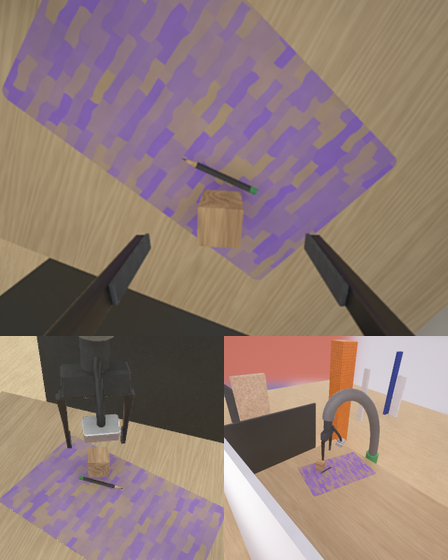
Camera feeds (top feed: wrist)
| camera range to the block at column 219, row 219 (centimeters) | 19 |
| the surface at column 103, row 166 depth (from camera) (centimeters) | 23 |
| the pencil at column 222, row 176 distance to camera (centimeters) | 22 |
| line length the block at column 219, row 219 to the pencil at column 222, row 176 (centimeters) | 5 |
| the surface at column 140, row 122 camera range (centimeters) | 21 |
| distance camera to the surface at column 268, row 301 (centimeters) | 29 |
| the surface at column 168, row 285 z-depth (centimeters) | 28 |
| the surface at column 265, row 38 depth estimate (centimeters) | 19 |
